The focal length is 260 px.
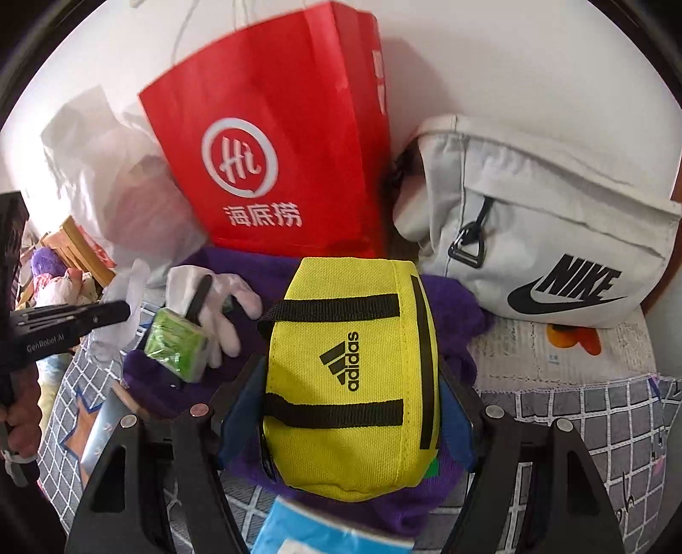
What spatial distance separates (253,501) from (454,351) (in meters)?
0.210

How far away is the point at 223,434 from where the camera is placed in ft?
0.211

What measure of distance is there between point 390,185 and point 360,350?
213mm

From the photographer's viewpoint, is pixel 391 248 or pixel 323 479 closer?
pixel 323 479

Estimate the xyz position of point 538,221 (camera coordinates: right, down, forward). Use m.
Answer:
(0.150, -0.053, 0.160)

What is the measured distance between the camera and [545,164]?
0.457ft

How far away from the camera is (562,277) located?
6.67 inches

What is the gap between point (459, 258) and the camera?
21.3cm

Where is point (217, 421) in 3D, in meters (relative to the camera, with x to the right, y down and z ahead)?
(-0.040, 0.041, 0.067)

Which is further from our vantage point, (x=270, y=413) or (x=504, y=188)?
(x=504, y=188)

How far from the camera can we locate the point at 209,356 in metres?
0.228

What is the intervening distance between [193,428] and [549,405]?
0.263 m

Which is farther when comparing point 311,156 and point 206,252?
point 206,252

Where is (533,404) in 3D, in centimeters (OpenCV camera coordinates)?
(16.7, 10.2, 17.4)

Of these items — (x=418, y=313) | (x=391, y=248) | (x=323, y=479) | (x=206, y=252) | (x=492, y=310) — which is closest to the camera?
(x=323, y=479)

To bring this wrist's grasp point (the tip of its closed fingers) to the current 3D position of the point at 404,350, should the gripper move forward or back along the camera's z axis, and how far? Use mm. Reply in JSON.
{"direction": "back", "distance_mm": 28}

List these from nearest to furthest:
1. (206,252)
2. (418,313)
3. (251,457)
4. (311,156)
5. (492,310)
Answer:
(418,313) < (251,457) < (311,156) < (492,310) < (206,252)

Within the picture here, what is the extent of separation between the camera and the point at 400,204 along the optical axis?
0.804 ft

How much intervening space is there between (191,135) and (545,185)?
1.028ft

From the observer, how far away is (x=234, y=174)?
0.218m

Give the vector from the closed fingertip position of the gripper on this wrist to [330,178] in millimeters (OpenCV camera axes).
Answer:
(-15, -128, 73)

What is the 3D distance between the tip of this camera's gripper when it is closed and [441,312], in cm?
11.8

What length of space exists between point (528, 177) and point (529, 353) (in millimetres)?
164

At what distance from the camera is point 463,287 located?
0.728 feet

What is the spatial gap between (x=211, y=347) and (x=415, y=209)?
237 millimetres

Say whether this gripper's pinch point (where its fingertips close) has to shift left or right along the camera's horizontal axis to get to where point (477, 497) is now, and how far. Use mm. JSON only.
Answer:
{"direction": "right", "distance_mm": 29}

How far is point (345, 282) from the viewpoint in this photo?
0.122 metres
